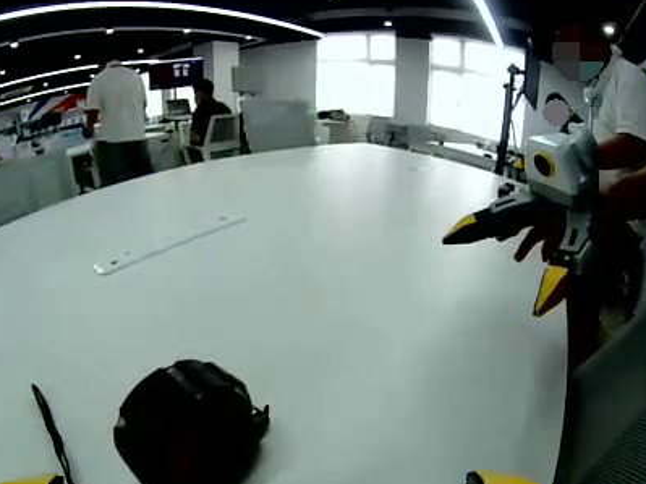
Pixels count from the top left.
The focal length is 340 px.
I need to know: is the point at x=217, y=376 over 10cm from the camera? Yes.
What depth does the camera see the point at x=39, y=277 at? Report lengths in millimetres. Its depth is about 404mm.
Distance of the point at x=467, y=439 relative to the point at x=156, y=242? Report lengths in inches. Just about 20.6in.
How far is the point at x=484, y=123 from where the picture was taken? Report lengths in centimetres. The point at x=484, y=123 sits about 479.1cm away.
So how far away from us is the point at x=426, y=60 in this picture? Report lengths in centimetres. Estimated at 501.6cm.
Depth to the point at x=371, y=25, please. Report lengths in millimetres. It's 5343mm away.
